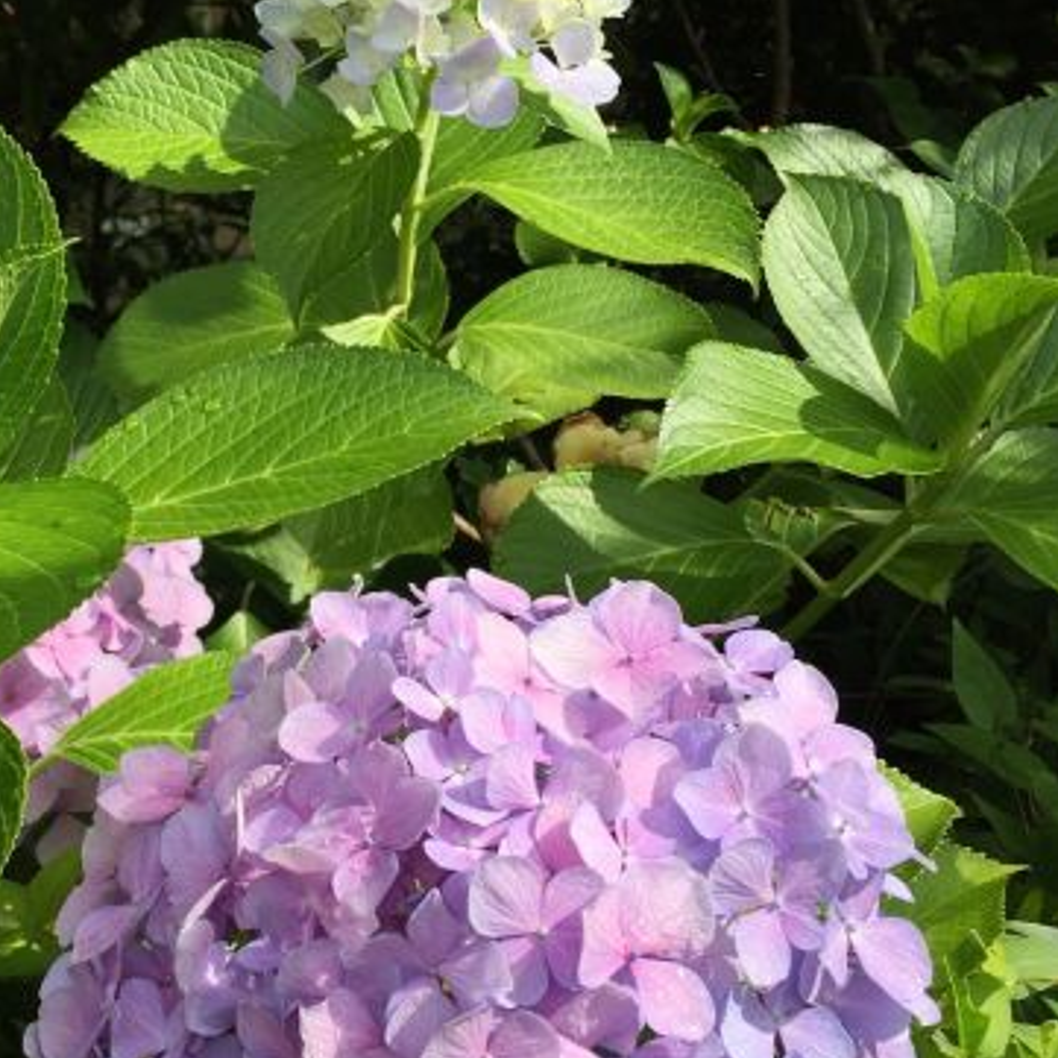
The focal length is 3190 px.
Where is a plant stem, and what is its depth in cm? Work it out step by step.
Location: (414, 215)
Edge pixels: (402, 317), (429, 106)
Apparent size = sqrt((429 - 402)^2 + (317 - 106)^2) = 213 px
Actual size ≈ 5.9 cm
Distance from the camera = focal length * actual size / apparent size = 3190 * 5.9 / 213 = 88.4 cm
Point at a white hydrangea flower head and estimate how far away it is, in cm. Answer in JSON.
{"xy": [444, 1], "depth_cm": 80.7}
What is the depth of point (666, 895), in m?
0.606
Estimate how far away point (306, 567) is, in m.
0.843
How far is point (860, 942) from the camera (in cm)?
63.1
